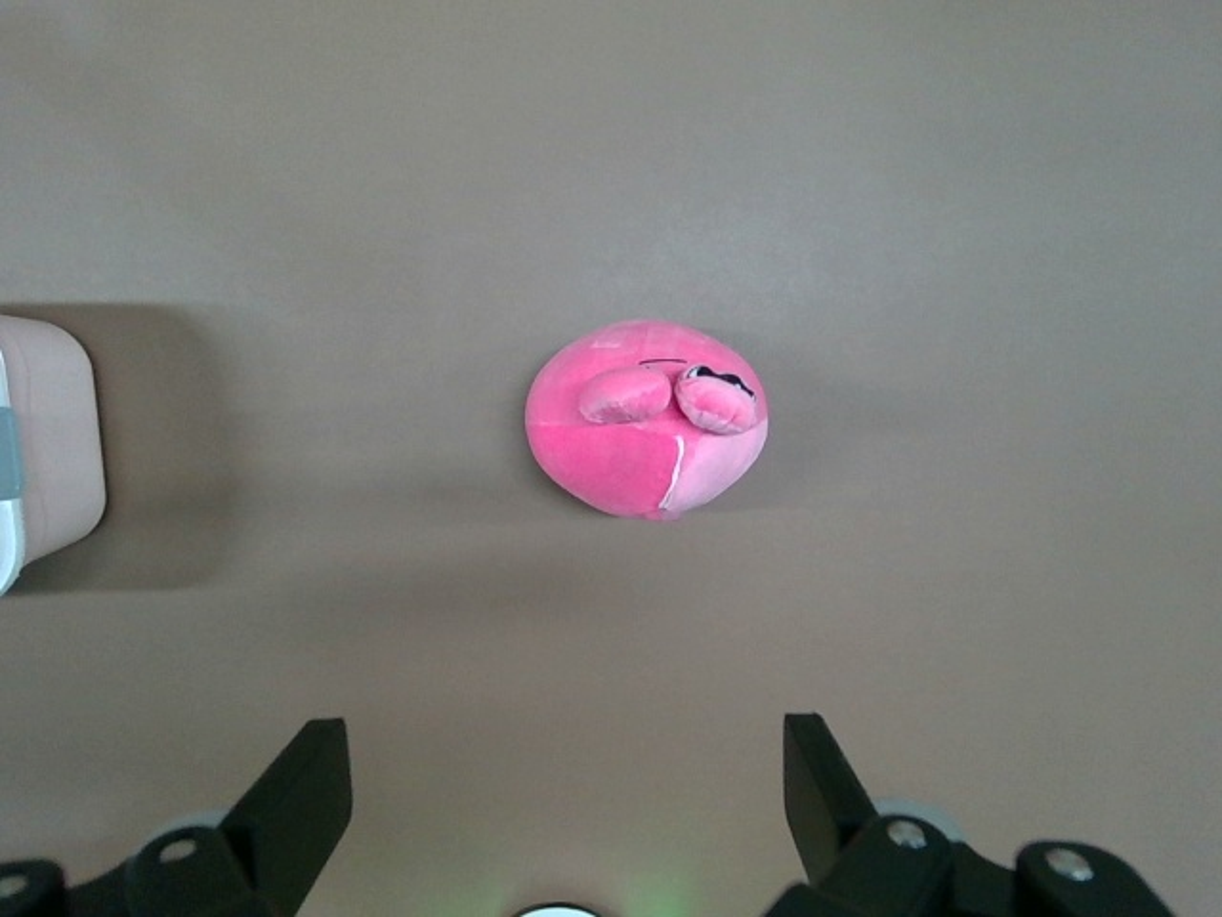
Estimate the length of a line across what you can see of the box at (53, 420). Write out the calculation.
Physical size ≈ 18.8 cm
Opposite edges: (53, 325), (53, 553)
Size in pixels = 553 - 325 = 228 px
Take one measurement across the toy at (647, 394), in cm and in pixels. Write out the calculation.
Physical size ≈ 14.7 cm
Opposite edges: (647, 321), (647, 516)
Size in pixels = 516 - 321 = 195 px
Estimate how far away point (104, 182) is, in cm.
62.5
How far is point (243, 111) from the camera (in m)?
0.618
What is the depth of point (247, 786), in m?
0.705
